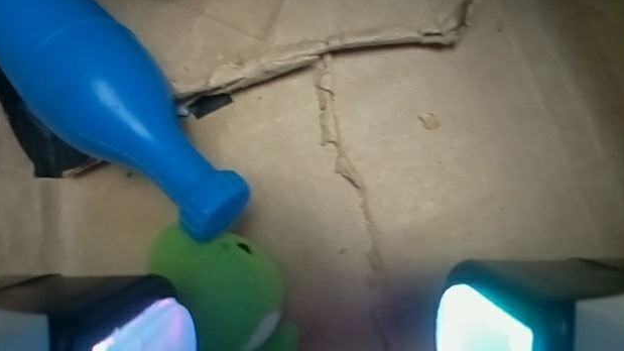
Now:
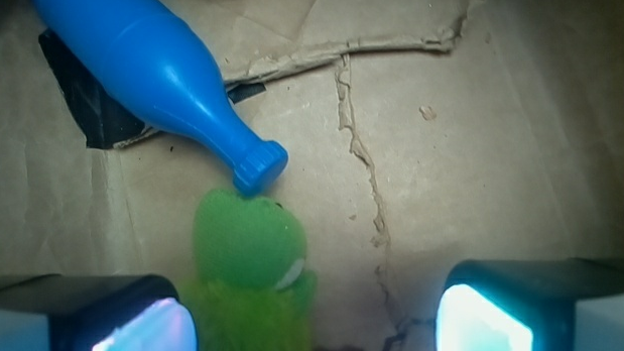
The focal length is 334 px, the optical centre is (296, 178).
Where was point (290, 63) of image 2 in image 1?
[258, 68]
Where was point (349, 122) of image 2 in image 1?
[333, 136]
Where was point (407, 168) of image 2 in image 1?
[406, 190]
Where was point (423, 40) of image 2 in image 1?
[420, 33]
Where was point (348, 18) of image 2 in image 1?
[328, 10]
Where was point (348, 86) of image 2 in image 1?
[330, 92]
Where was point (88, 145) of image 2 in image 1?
[36, 174]
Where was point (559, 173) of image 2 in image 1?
[594, 190]
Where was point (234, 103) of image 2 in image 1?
[197, 118]
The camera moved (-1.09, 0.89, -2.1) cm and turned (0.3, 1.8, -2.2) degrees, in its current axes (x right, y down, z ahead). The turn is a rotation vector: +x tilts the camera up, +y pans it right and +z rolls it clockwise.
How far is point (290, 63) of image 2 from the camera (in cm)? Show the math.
Match in image 1: (258, 68)
Lens distortion: small
Without the rotation = (258, 68) rotated by (-0.3, -1.8, 2.2) degrees = (252, 68)
Shift in x = 252 - 290 = -38 px
Pixels from centre = 252 - 296 = -44 px
Depth = (focal length × move right - pixels from centre × move ahead) / shift = (334 × (-1.09) - (-44) × (-2.1)) / (-38) = (-364.06 - 92.4) / (-38) = -456.46 / (-38) = 12.0 cm
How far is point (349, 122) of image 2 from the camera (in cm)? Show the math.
Match in image 1: (333, 136)
Lens distortion: small
Without the rotation = (333, 136) rotated by (-0.3, -1.8, 2.2) degrees = (324, 139)
Shift in x = 324 - 349 = -25 px
Pixels from centre = 324 - 296 = 28 px
Depth = (focal length × move right - pixels from centre × move ahead) / shift = (334 × (-1.09) - 28 × (-2.1)) / (-25) = (-364.06 - (-58.8)) / (-25) = -305.26 / (-25) = 12.2 cm
